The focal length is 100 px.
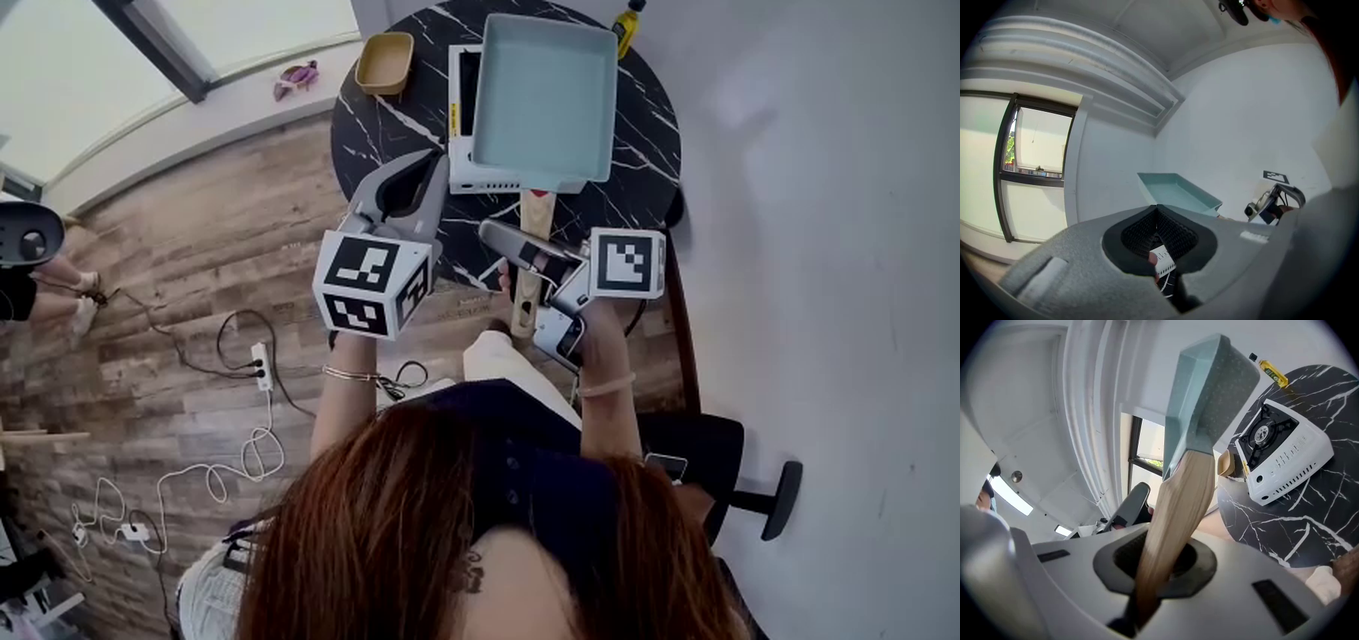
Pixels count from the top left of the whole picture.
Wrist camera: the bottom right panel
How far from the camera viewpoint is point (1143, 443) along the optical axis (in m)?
1.716

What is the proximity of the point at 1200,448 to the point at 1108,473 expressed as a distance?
2166mm

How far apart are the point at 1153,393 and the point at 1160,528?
1.163 metres

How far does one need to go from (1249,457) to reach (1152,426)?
57.68 inches

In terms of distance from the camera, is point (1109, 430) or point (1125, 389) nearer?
point (1125, 389)

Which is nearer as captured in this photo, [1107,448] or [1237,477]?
[1237,477]

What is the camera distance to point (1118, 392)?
853 millimetres

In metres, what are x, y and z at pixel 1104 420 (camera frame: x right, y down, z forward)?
(-0.739, -0.791, 1.101)

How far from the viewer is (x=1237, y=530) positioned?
0.951 ft

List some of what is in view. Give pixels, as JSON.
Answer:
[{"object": "burner", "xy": [1261, 432]}]

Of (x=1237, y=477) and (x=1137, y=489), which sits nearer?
(x=1137, y=489)

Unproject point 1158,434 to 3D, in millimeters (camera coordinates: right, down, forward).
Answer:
(-28, -745, 1518)

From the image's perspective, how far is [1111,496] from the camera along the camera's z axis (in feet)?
8.111

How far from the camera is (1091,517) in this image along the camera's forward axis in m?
4.251

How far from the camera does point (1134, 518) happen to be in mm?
138

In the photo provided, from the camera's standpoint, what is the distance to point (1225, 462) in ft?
1.890

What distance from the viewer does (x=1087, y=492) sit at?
3.040 meters

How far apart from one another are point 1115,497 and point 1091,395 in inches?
101.64
